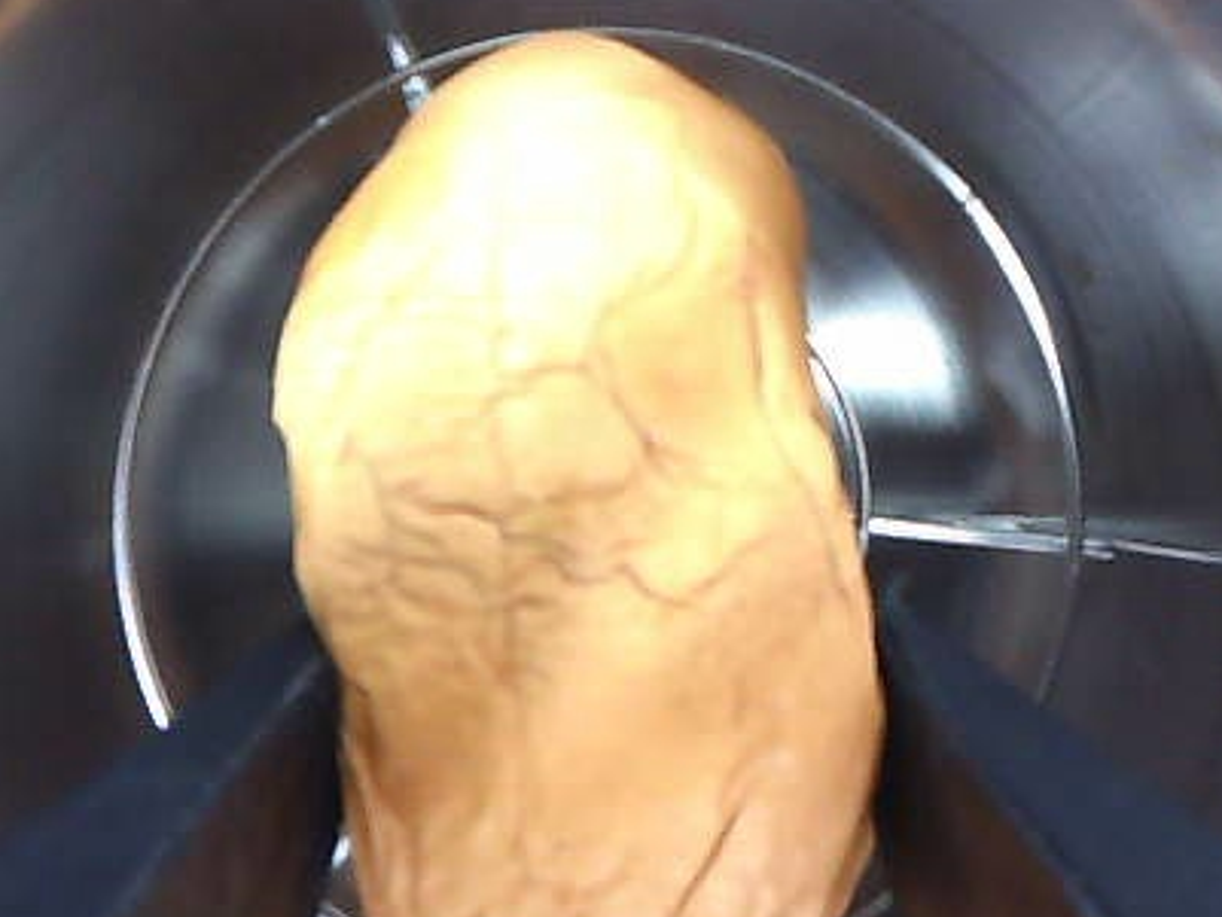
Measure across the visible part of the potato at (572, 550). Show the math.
Real size ~ 4.2 cm
Edge pixels: (306, 600), (849, 500)
Size in pixels = sqrt((849 - 306)**2 + (600 - 500)**2) = 552 px
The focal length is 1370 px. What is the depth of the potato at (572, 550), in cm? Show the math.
Distance = focal length * real size / size in pixels = 1370 * 4.2 / 552 = 10.4 cm
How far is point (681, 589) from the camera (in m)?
0.100
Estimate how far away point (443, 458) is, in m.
0.101
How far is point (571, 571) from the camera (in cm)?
10.0
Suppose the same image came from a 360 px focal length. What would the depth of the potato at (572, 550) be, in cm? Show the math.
Distance = focal length * real size / size in pixels = 360 * 4.2 / 552 = 2.7 cm
